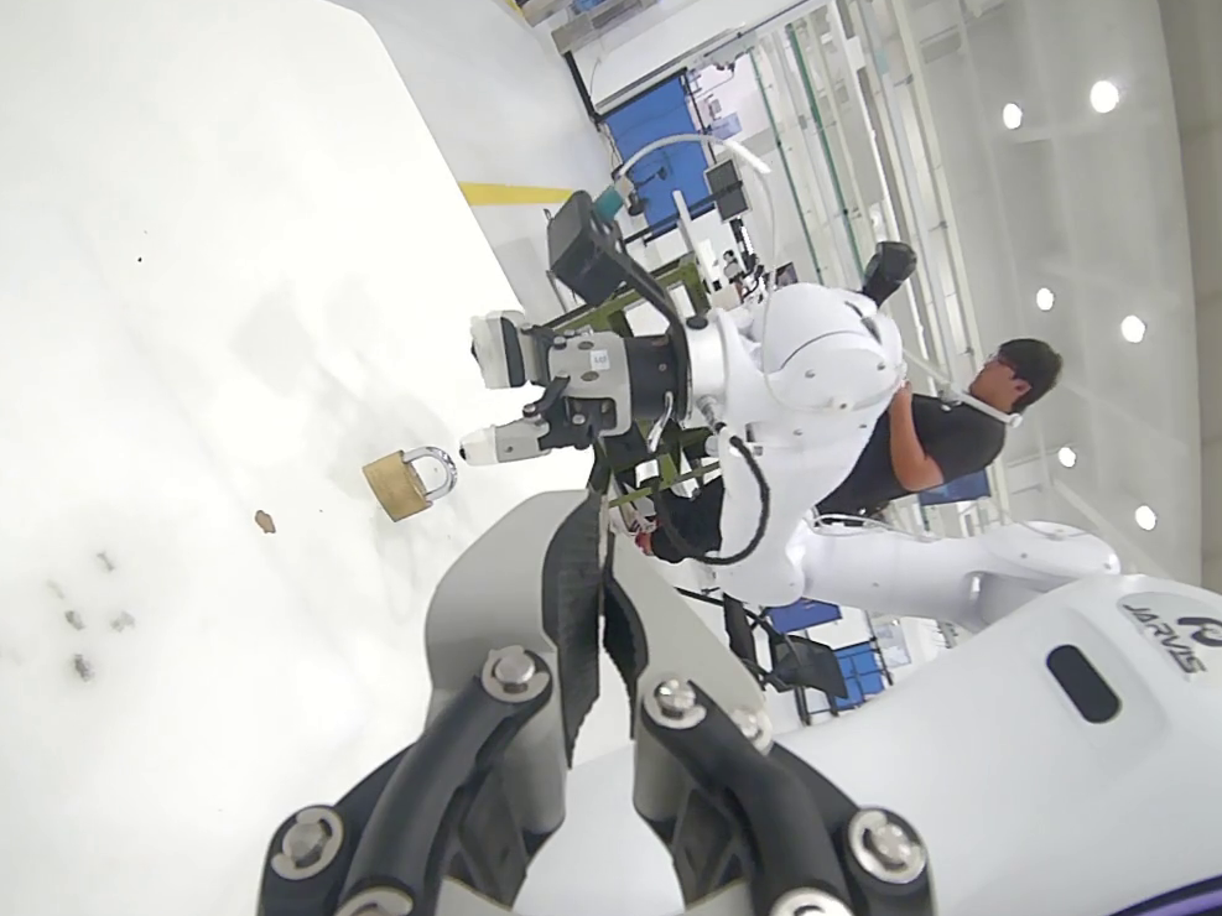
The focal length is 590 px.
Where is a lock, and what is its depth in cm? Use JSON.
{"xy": [406, 482], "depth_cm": 40.8}
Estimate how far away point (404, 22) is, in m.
2.37
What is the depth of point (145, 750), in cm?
23.2
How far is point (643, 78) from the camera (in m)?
4.68
